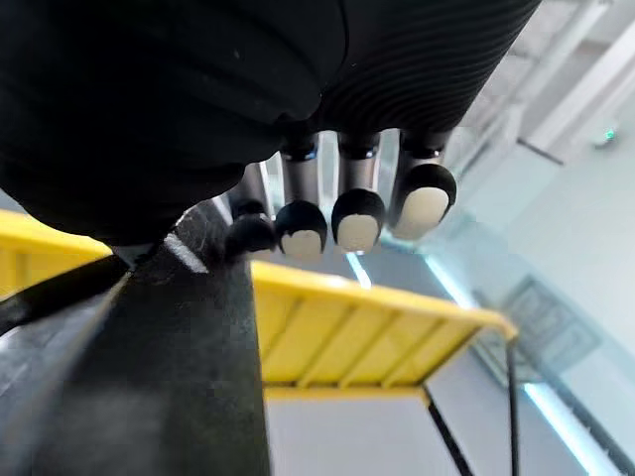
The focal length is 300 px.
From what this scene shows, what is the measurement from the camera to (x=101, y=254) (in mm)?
320

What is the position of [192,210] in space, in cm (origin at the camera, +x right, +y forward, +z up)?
(-3.8, 9.9, 1.3)

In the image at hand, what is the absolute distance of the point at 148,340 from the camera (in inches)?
2.27

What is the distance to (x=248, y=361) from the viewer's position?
0.068m

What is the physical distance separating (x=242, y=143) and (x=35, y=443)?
0.062 metres

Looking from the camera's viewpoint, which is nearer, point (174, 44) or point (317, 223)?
point (174, 44)

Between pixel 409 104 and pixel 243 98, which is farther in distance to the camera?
pixel 409 104

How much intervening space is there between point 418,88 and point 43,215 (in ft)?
0.297

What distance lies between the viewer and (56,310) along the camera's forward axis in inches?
3.38

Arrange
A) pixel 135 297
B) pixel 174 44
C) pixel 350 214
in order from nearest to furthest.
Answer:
pixel 174 44, pixel 135 297, pixel 350 214

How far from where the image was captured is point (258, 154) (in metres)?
0.066

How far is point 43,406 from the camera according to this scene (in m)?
0.053

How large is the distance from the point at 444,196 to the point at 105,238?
10.4cm

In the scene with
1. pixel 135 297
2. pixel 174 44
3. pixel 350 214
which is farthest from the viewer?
pixel 350 214

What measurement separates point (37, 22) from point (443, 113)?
0.088 metres

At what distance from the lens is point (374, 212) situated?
0.112 metres

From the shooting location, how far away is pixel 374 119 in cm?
8.5

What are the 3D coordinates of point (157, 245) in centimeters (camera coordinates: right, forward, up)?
(-4.1, 8.0, 0.1)

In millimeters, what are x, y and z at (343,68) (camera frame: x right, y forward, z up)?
(8, 67, 41)

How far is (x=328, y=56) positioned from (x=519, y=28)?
0.045 meters

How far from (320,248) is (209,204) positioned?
45 millimetres

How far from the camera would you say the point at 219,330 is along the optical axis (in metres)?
0.070
